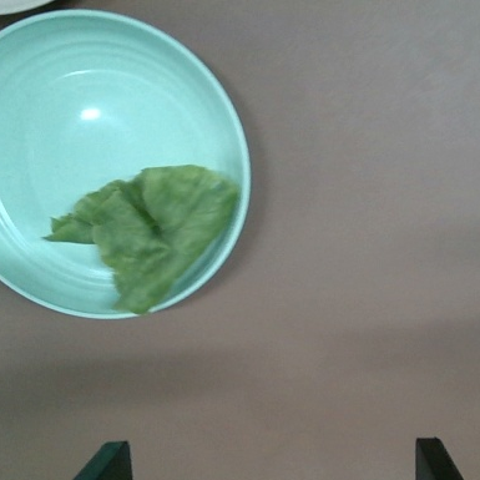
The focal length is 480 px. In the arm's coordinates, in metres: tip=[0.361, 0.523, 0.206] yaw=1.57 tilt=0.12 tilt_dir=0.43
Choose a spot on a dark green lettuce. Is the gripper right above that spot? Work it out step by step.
Dark green lettuce: at (150, 225)
Spot straight below the gripper: (276, 291)
Error right in the image ~ -0.081 m
Error up in the image ~ 0.055 m
Image right, in the arm's axes = (cos(yaw), sin(yaw)) = (cos(1.57), sin(1.57)) = (0.001, 1.000)
Image up, in the arm's axes = (-sin(yaw), cos(yaw)) = (-1.000, 0.001)
Move = error right * image right + error up * image up = -0.081 * (0.001, 1.000) + 0.055 * (-1.000, 0.001) = (-0.055, -0.081) m
Goal = tip + move = (0.361, 0.523) + (-0.055, -0.081) = (0.306, 0.442) m
Distance to move = sqrt((-0.055)**2 + (-0.081)**2) = 0.098 m
Lined up (within 0.02 m)? 0.098 >= 0.02, so no
